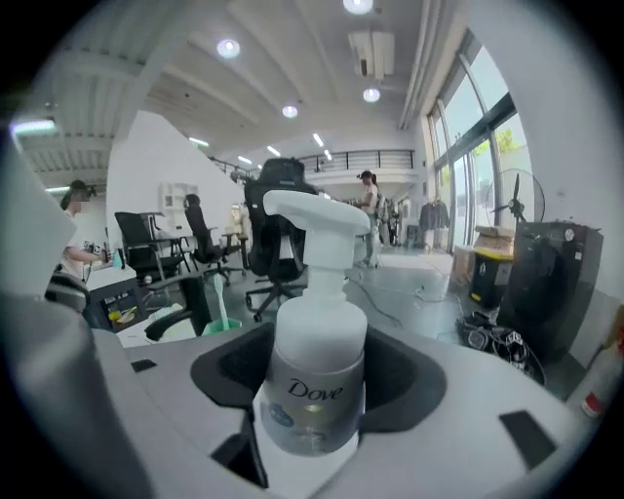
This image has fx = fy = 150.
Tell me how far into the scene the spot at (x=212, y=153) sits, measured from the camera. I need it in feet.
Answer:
21.8
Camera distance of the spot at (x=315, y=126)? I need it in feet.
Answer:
17.2
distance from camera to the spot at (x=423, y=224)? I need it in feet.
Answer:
12.2
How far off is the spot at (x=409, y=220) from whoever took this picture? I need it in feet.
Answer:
16.5
